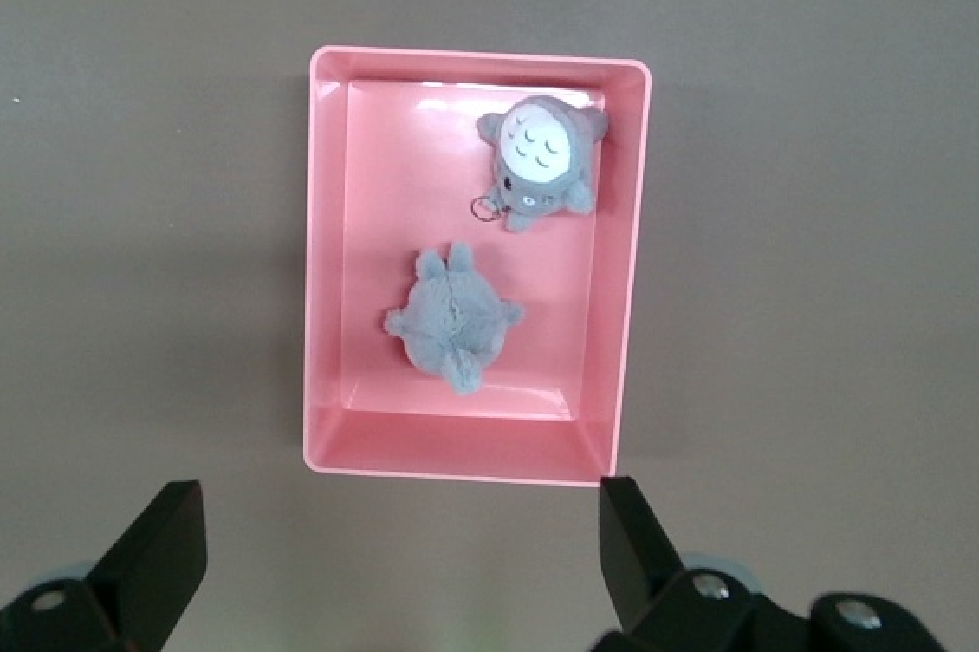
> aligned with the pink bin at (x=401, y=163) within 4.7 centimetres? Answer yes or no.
no
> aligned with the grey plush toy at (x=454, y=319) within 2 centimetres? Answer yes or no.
no
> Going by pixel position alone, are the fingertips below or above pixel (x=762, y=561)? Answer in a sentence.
The fingertips appear above pixel (x=762, y=561) in the photo.
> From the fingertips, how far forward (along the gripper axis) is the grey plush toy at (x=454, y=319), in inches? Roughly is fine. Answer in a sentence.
Only counting the approach direction, the grey plush toy at (x=454, y=319) is forward of the fingertip plane by 14 inches.
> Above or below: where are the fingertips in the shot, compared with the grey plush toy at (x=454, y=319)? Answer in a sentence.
The fingertips appear below the grey plush toy at (x=454, y=319) in the shot.
